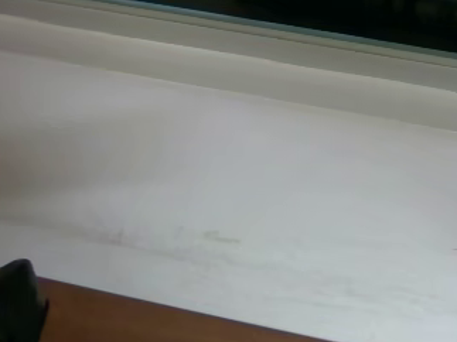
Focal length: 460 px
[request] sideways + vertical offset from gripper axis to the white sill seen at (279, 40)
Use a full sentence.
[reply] It's 0.4 in to the right and 0.9 in down in the gripper's frame.
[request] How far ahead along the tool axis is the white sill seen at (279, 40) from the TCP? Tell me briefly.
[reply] 10.1 in or so.
